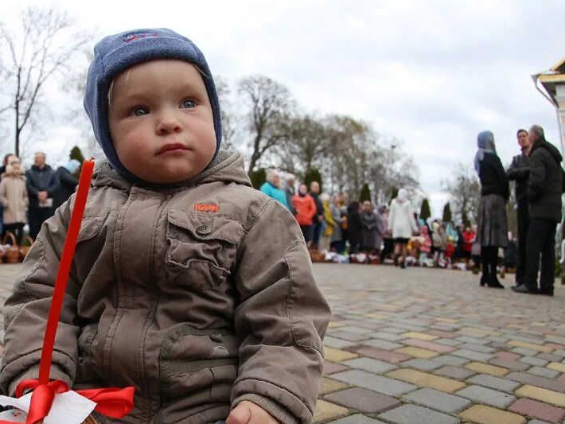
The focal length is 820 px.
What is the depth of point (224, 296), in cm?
104.2
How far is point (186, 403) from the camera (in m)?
1.01
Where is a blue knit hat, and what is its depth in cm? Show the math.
Pixel: (129, 56)
Edges: (85, 108), (194, 44)
Size in pixels = √((194 − 85)² + (108 − 44)²) = 126 px
Real size ≈ 15.8 cm
Depth = focal length × real size / size in pixels = 820 × 15.8 / 126 = 102.8 cm
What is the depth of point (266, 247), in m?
1.02
